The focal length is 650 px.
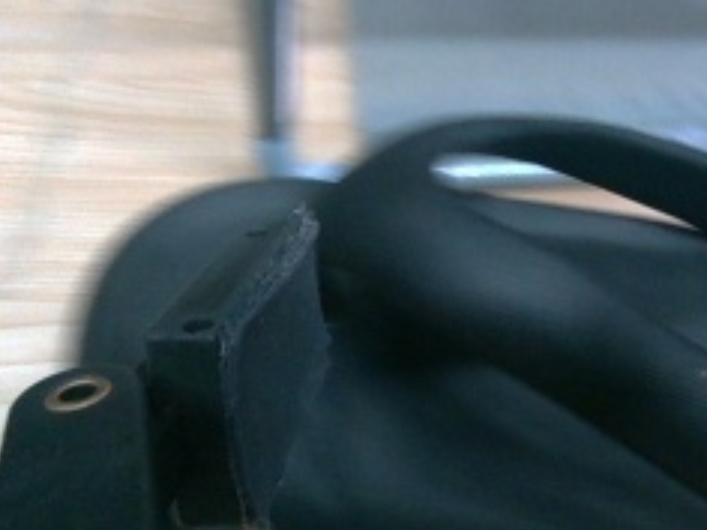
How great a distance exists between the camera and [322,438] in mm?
158

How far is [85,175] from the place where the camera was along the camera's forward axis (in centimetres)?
22.4

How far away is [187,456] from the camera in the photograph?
0.074 metres

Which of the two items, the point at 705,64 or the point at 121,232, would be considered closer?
the point at 121,232

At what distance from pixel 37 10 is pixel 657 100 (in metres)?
0.250

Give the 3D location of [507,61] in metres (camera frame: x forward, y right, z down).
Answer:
(0.255, 0.063, -0.083)

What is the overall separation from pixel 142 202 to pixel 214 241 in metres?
0.034

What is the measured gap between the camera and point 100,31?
0.270m

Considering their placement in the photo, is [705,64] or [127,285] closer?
[127,285]

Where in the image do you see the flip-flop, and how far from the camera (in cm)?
(501, 450), 15.4 cm

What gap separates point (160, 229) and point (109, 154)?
4.3 centimetres

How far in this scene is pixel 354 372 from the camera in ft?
0.553

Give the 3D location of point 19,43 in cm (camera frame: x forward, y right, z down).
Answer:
(26.6, -12.4, -8.4)

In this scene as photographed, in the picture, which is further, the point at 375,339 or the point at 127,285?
the point at 127,285

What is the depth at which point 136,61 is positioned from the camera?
0.259 meters

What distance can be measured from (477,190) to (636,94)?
89 millimetres

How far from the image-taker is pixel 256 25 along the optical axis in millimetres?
273

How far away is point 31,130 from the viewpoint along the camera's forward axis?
0.237m
